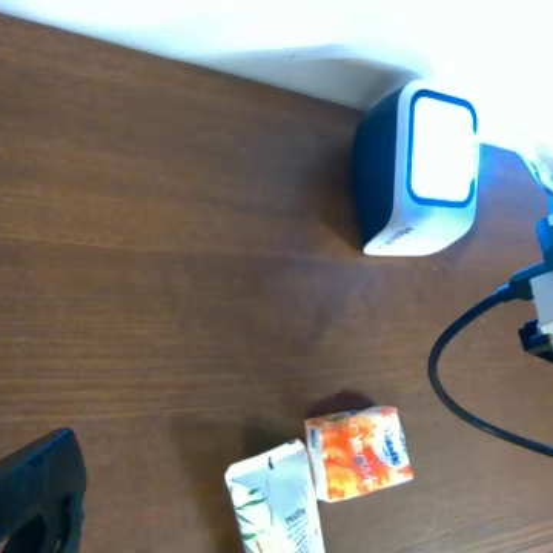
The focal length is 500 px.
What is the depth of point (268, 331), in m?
0.357
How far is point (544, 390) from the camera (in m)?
0.504
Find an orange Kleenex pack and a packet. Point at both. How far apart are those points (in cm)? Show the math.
Orange Kleenex pack: pixel (357, 444), depth ≈ 34.3 cm
Packet: pixel (268, 481), depth ≈ 29.7 cm
Offset across the image ≈ 5.6 cm
Depth offset = 34.3 - 29.7 = 4.6 cm
Total distance = √(offset across the image² + depth offset²) = √(5.6² + 4.6²) = 7.2 cm
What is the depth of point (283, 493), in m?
0.298
